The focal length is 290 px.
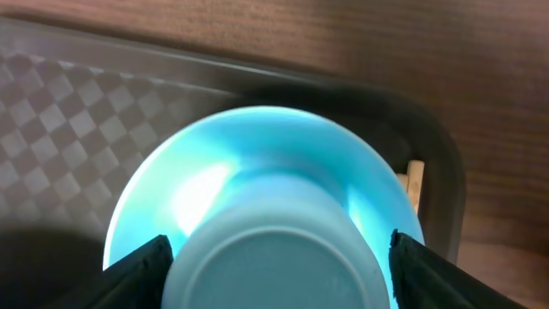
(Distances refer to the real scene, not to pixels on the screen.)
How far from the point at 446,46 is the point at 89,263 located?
0.772 feet

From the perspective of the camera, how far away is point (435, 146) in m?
0.16

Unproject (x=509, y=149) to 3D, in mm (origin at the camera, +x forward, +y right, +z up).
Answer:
(161, 132, 3)

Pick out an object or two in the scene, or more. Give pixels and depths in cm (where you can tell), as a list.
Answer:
- small light-blue bowl [198, 182]
- upturned light-blue cup [276, 280]: 6.8 cm

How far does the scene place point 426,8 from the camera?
6.62 inches

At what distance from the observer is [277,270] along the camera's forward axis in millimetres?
68

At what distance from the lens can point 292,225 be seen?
2.67 inches

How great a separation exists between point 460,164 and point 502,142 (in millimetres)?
32

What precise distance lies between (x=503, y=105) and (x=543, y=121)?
23 mm

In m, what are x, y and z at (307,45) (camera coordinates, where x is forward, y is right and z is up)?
(0.167, 0.019, 0.063)

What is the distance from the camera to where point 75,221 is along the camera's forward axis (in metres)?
0.16

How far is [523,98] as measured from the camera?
16.4 cm

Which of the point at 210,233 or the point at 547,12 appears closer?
the point at 210,233

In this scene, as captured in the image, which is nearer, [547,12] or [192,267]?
[192,267]

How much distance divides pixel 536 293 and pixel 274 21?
20.9cm

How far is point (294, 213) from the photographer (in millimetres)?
69

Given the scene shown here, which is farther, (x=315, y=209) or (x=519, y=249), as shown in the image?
(x=519, y=249)

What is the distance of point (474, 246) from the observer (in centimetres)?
15.8
